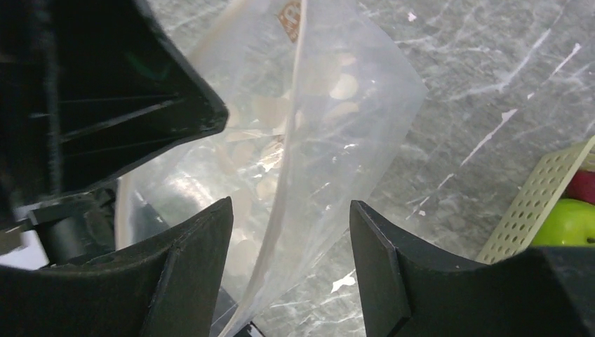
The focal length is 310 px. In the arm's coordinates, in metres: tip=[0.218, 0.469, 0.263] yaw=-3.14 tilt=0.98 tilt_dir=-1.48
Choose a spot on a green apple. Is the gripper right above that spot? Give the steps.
Green apple: at (567, 229)
Where the gripper would land: (325, 201)
Error right in the image ≈ 0.245 m
Error up in the image ≈ -0.027 m
Image right, in the arm's axes = (cos(yaw), sin(yaw)) = (cos(-3.14), sin(-3.14)) = (-1.000, -0.002)
Image up, in the arm's axes = (-sin(yaw), cos(yaw)) = (0.002, -1.000)
Move = error right * image right + error up * image up = 0.245 * (-1.000, -0.002) + (-0.027) * (0.002, -1.000) = (-0.245, 0.027) m
New position = tip + move = (0.218, 0.469) + (-0.245, 0.027) = (-0.027, 0.496) m
Length of the move = sqrt((-0.245)^2 + 0.027^2) = 0.246 m
Lined up (within 0.02 m)? 0.246 >= 0.02, so no
